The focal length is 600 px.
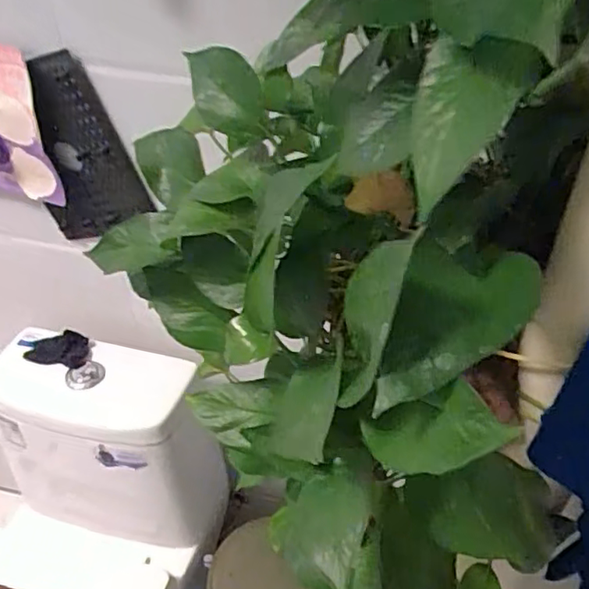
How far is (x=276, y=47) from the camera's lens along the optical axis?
47.0 cm

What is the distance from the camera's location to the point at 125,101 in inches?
32.01

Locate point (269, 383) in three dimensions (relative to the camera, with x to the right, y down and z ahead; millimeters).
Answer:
(-19, 71, 476)

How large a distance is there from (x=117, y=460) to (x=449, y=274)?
0.840 metres

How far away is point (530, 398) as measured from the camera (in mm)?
388

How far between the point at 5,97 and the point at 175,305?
0.545 metres

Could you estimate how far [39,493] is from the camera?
47.95 inches

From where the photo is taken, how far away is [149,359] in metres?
1.051

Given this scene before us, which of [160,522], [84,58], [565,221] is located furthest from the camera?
[160,522]

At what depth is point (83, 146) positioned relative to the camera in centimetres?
87.0

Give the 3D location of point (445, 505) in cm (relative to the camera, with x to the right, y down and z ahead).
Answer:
(9.0, 12.5, 34.9)

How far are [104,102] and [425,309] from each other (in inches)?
27.03

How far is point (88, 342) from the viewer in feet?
3.417

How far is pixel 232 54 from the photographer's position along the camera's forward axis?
1.306 feet

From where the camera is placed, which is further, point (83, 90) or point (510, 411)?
point (83, 90)

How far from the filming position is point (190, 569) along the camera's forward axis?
112.4 cm

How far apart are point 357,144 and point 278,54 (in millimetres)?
226

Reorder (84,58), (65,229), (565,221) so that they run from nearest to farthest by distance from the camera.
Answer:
1. (565,221)
2. (84,58)
3. (65,229)

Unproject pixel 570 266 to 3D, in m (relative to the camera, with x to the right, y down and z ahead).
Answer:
(0.153, -0.015, 0.327)

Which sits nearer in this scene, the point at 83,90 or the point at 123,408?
the point at 83,90

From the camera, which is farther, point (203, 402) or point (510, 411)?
point (203, 402)

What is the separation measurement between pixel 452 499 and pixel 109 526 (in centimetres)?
97.1

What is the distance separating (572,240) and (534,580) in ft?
1.163
